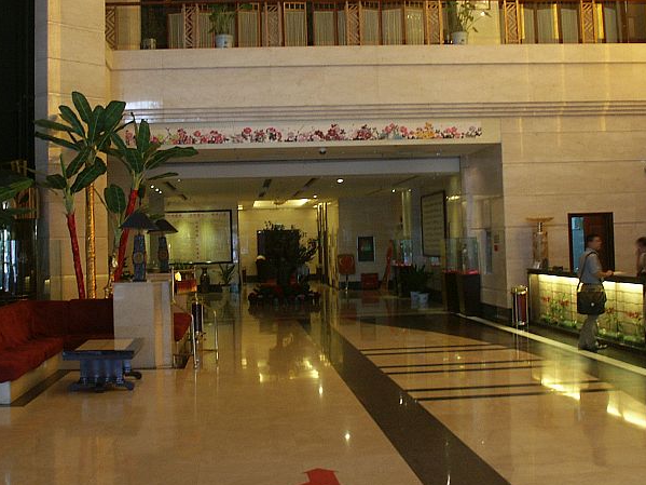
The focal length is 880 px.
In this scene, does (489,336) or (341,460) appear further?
(489,336)

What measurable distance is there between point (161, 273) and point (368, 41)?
5.68 m

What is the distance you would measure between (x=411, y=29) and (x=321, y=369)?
7.01 meters

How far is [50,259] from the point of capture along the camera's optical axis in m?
12.2

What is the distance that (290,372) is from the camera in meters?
9.74

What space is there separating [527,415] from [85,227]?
751 cm

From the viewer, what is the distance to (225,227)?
2689 centimetres

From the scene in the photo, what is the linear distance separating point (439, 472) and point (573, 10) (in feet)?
37.5

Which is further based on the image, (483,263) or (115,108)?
(483,263)

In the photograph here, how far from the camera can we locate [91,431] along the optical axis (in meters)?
6.77

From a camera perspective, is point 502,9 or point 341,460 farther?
point 502,9

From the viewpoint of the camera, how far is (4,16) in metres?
12.4

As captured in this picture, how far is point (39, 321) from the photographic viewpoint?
10787 millimetres

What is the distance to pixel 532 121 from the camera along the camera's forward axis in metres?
15.1

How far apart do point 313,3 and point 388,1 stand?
4.14 ft

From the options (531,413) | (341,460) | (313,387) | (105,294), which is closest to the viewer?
(341,460)

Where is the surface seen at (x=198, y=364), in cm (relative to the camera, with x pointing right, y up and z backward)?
(-146, -142, -1033)

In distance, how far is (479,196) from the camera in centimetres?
1631

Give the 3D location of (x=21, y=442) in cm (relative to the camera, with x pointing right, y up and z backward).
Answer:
(-222, -146, -641)

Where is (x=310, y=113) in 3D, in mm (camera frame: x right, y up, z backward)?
(-214, 2121, -14409)

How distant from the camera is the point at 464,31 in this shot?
580 inches

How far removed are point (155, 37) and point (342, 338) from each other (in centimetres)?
585

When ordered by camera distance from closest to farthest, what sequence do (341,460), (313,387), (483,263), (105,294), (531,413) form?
(341,460)
(531,413)
(313,387)
(105,294)
(483,263)
